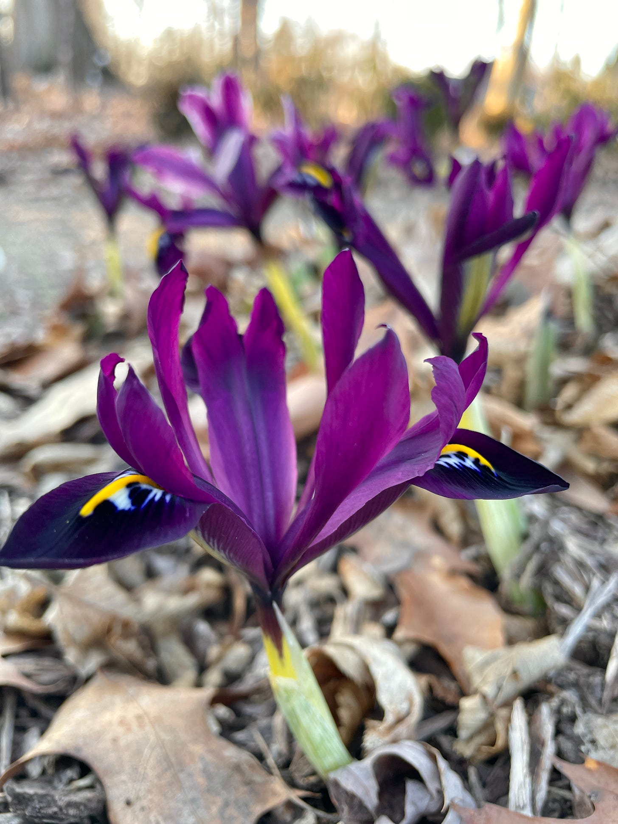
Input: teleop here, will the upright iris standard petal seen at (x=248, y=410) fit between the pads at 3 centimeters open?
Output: Yes.
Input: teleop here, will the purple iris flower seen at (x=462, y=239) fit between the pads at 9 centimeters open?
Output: Yes.
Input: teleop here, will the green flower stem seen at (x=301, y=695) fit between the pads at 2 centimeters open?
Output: Yes.
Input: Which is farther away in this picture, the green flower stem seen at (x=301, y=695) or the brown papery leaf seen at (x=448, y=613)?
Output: brown papery leaf
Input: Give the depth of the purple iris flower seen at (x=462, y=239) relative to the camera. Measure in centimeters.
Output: 18.0
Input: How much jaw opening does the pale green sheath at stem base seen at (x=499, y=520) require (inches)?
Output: 0.4
